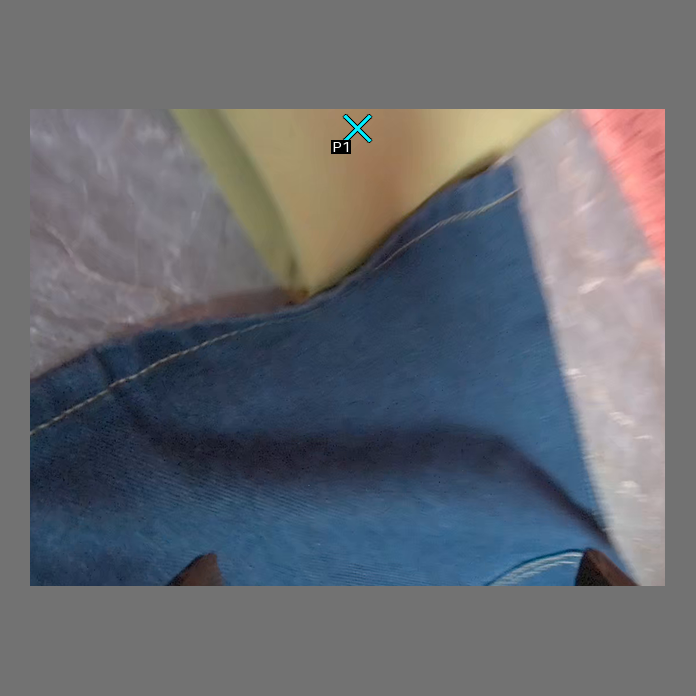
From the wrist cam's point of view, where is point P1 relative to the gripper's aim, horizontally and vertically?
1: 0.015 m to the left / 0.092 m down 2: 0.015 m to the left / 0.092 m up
2
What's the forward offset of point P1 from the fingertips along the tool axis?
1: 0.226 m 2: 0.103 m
2
